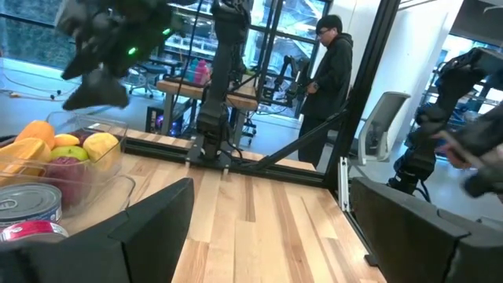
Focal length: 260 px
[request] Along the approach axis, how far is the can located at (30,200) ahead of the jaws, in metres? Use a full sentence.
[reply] The axial distance from the jaws to the can located at (30,200) is 0.194 m.
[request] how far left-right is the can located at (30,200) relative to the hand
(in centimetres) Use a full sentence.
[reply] The lateral move that lines the hand up with the can located at (30,200) is 31.0 cm to the left.
